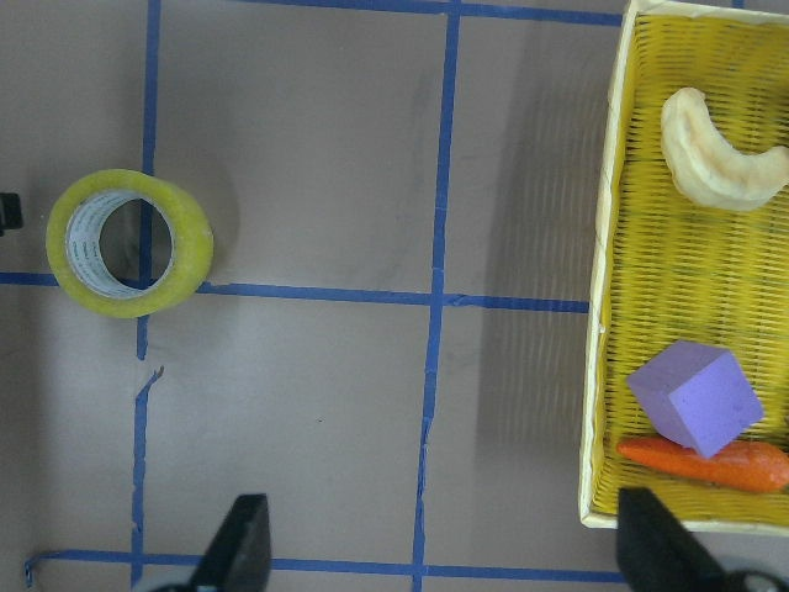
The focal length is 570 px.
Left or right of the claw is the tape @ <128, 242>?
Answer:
left
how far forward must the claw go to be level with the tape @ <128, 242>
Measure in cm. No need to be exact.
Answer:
32
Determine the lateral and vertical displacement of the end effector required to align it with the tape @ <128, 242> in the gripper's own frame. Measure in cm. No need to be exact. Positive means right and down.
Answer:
-24, -7
